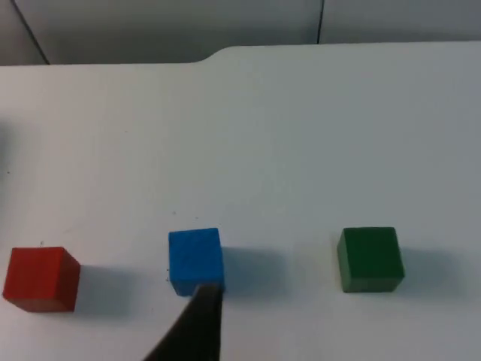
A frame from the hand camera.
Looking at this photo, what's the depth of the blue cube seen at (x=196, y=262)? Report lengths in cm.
About 42.9 centimeters.

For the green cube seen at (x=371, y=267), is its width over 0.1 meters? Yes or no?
No.

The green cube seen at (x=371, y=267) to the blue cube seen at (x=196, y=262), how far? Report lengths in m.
Somewhere around 0.161 meters.

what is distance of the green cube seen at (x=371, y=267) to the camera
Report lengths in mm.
About 420 millimeters.

